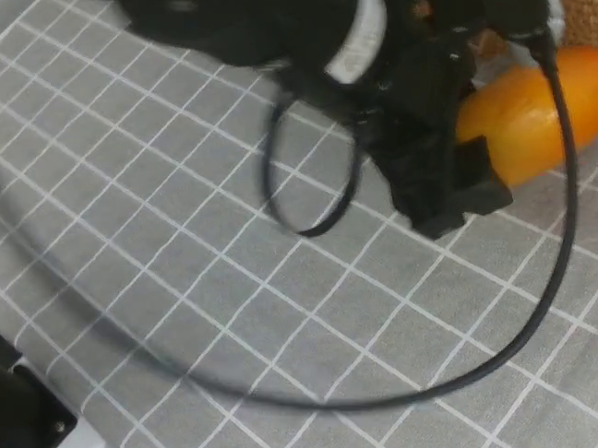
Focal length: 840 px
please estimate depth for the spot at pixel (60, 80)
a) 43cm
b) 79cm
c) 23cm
b
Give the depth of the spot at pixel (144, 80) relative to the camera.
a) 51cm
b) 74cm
b
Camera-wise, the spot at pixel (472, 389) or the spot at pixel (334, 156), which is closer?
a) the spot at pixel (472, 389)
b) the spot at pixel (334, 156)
a
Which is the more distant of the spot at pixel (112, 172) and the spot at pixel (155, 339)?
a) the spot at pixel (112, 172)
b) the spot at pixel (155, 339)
a
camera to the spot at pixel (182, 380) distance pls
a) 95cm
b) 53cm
b
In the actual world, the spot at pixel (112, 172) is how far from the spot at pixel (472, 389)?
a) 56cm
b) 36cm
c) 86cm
b
